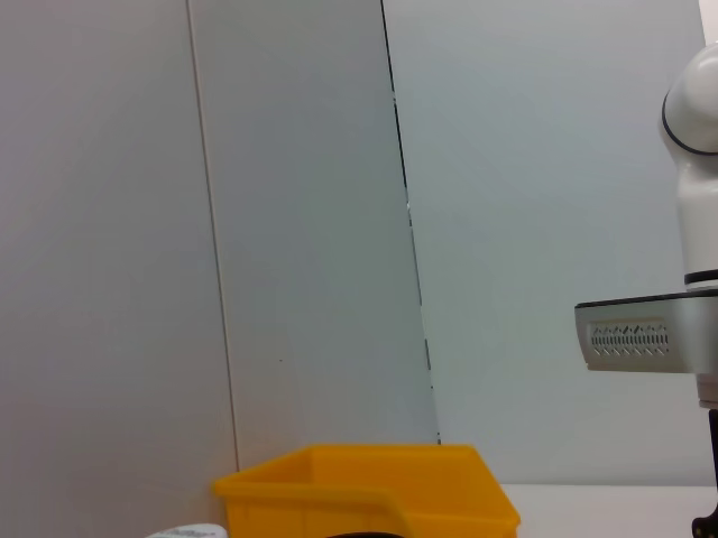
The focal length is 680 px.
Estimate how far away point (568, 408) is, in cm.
91.9
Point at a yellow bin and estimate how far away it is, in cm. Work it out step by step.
Location: (412, 490)
Endpoints: (215, 491), (502, 491)
Apparent size = 502 - 215 = 287 px
Physical size ~ 24.8 cm
Distance = focal length * physical size / apparent size = 680 * 24.8 / 287 = 58.8 cm
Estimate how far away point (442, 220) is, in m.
0.991
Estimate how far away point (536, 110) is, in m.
0.923
